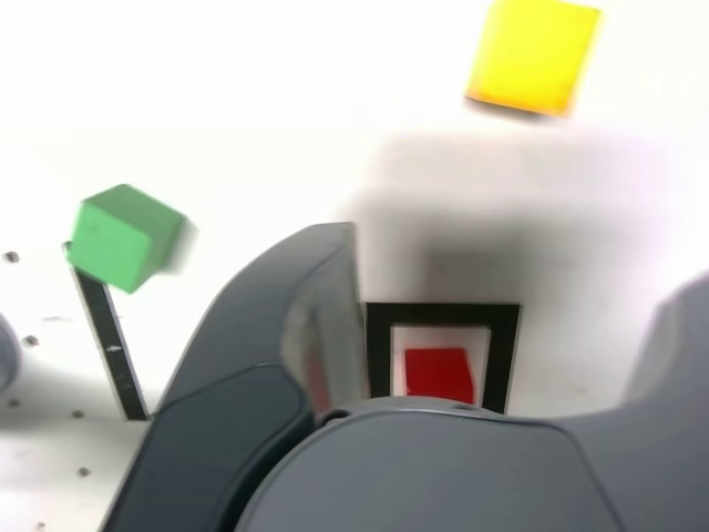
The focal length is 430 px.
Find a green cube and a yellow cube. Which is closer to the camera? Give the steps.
Green cube: pixel (126, 233), depth ≈ 22.2 cm
Yellow cube: pixel (535, 43), depth ≈ 17.2 cm
Compare the depths: 17.2 < 22.2
Closer: yellow cube
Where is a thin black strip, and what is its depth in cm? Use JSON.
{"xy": [94, 293], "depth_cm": 28.7}
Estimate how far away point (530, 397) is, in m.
0.294
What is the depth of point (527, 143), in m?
0.226
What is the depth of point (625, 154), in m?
0.224
